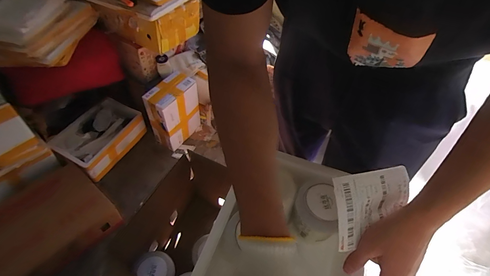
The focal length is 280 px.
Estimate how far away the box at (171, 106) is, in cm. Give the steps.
Edges: (174, 72), (174, 151)
Real size ≈ 35.2 cm
Size in the image = 151 - 72 = 79 px
Depth = focal length × real size / size in the image = 280 × 35.2 / 79 = 124.8 cm
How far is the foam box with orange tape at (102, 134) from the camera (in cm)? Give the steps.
Edges: (73, 162), (129, 107)
Real size ≈ 35.4 cm
Size in the image = √((129 - 73)² + (162 - 107)²) = 78 px
Depth = focal length × real size / size in the image = 280 × 35.4 / 78 = 127.1 cm
